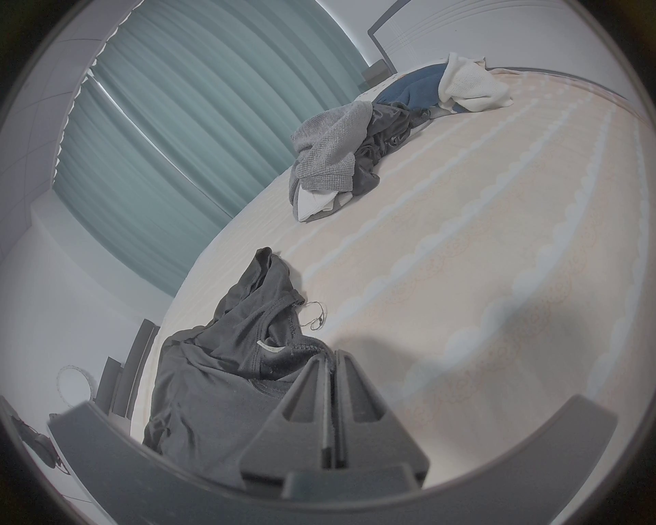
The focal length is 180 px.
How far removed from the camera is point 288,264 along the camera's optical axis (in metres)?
0.255

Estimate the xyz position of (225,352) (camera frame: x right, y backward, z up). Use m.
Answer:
(-0.128, -0.190, -0.112)

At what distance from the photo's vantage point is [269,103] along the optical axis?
0.976 m

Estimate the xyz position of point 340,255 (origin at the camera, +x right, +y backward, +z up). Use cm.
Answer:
(1.5, -19.7, 0.8)

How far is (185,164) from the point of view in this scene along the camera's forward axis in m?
1.098

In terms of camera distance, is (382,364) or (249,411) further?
(249,411)

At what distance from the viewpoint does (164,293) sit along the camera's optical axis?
187.3 centimetres

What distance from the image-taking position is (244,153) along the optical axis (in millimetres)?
1177

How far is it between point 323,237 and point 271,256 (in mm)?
94

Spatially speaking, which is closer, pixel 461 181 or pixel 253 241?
pixel 461 181

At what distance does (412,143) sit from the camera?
26.6 cm

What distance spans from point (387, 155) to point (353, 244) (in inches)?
8.59

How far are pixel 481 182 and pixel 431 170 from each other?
0.072 metres

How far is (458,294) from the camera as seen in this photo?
0.329ft

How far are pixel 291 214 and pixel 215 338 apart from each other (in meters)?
0.284

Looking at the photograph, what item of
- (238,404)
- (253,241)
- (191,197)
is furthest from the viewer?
(191,197)

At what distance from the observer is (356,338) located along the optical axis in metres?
0.128

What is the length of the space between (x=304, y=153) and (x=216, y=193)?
1.452 metres

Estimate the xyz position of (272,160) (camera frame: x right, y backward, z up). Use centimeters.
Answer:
(-43.9, -125.7, 81.2)

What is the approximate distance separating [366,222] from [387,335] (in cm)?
13.4

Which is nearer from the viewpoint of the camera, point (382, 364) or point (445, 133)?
point (382, 364)

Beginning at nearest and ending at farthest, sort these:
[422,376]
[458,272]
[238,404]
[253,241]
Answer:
[422,376] → [458,272] → [238,404] → [253,241]

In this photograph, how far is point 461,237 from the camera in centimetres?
12.0
